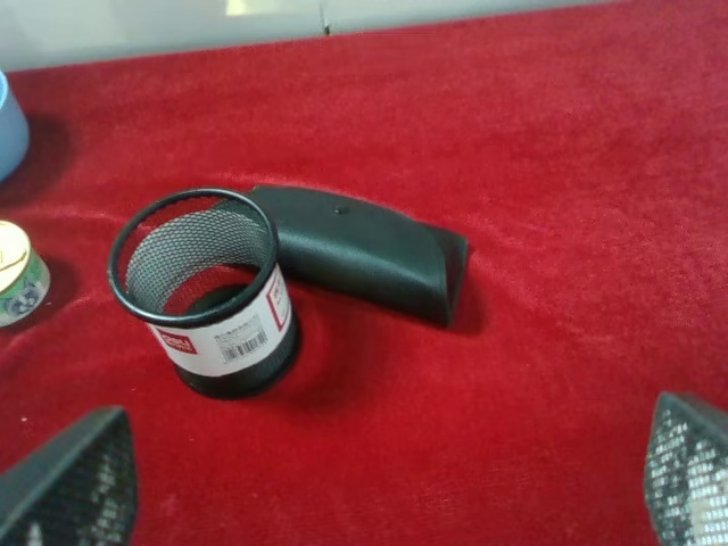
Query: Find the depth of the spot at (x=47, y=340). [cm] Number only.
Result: 45.0
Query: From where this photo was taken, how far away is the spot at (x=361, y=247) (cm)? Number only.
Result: 42.8
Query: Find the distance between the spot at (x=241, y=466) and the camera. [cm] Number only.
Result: 39.2
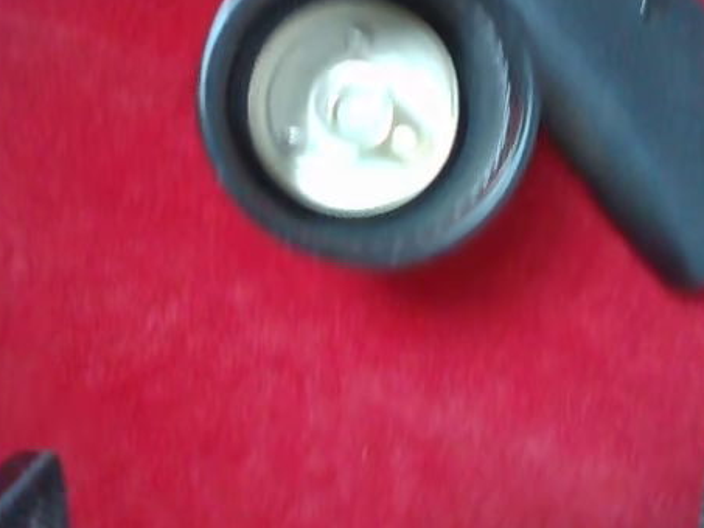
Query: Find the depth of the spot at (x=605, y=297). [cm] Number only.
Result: 36.2
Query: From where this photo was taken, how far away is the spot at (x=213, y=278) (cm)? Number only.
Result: 34.6
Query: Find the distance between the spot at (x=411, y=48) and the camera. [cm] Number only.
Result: 29.8
